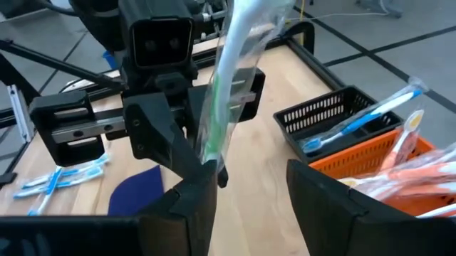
**Please say distance from gripper finger tip until the orange bin seen at 357,162.**
About 26.4 centimeters.

